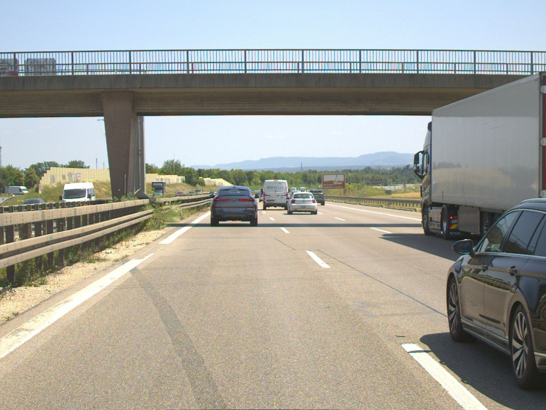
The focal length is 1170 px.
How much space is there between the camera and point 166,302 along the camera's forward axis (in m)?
16.3

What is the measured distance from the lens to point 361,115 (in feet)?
171

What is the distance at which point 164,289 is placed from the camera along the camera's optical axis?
1847cm

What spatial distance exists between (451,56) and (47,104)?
1711 centimetres

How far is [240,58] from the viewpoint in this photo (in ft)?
159

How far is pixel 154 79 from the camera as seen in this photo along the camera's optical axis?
48383 millimetres

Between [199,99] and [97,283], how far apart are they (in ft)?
101

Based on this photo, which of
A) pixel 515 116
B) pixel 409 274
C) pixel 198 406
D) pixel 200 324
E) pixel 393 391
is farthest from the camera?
pixel 515 116

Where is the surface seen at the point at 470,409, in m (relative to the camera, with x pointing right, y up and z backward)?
(1.41, -1.45, -8.39)

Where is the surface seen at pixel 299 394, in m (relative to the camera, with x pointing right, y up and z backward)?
(0.20, -1.44, -8.93)

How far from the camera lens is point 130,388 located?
30.4ft

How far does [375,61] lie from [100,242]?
885 inches

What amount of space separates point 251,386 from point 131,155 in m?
40.6

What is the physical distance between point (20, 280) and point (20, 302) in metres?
2.44

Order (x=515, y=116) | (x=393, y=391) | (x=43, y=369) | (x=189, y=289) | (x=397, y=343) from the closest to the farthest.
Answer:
(x=393, y=391) < (x=43, y=369) < (x=397, y=343) < (x=189, y=289) < (x=515, y=116)

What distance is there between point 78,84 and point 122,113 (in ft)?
7.30

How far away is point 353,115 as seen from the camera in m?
52.0

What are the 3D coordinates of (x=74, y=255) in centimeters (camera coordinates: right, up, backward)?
(-417, -105, -2459)

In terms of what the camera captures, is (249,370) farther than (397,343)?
No

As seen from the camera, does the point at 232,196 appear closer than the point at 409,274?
No

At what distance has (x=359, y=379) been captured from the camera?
9677 mm

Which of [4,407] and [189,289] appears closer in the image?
[4,407]

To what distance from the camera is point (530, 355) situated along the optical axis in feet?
28.5
